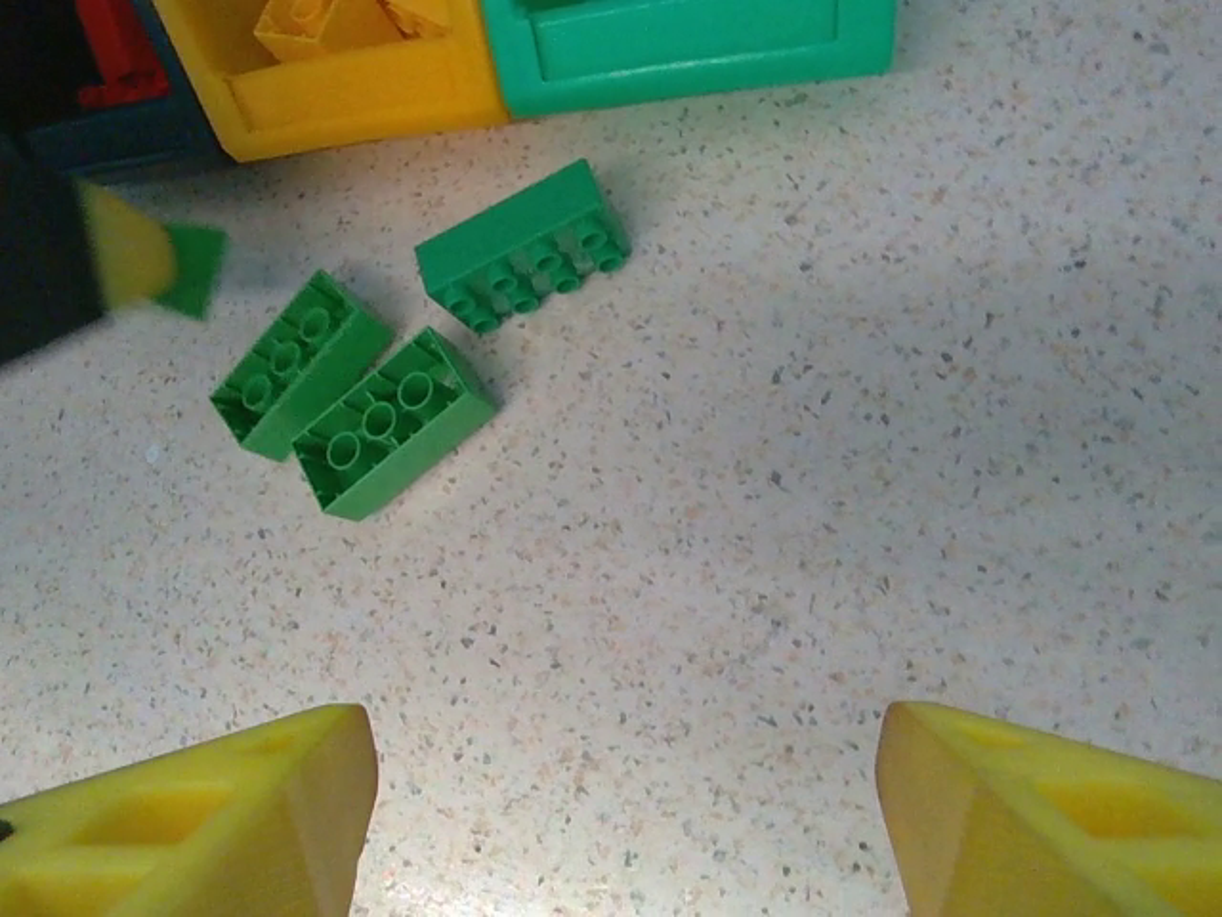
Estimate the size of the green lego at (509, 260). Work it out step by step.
Actual size ≈ 6.2 cm
Endpoints: (436, 300), (608, 209)
Size in pixels = √((608 - 436)² + (300 - 209)²) = 195 px
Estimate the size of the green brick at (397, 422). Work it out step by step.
Actual size ≈ 6.6 cm
Endpoints: (314, 492), (467, 365)
Size in pixels = √((467 - 314)² + (492 - 365)²) = 199 px
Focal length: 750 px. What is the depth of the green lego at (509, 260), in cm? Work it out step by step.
Distance = focal length · actual size / size in pixels = 750 · 6.2 / 195 = 23.8 cm
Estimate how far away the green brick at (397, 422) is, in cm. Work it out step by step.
Distance = focal length · actual size / size in pixels = 750 · 6.6 / 199 = 24.9 cm
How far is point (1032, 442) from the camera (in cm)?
20.0
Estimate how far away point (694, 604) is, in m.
0.219
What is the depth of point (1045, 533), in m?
0.194
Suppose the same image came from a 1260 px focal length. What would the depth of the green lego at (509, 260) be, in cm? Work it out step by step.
Distance = focal length · actual size / size in pixels = 1260 · 6.2 / 195 = 40.1 cm
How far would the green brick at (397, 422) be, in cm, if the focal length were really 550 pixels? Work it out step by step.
Distance = focal length · actual size / size in pixels = 550 · 6.6 / 199 = 18.2 cm
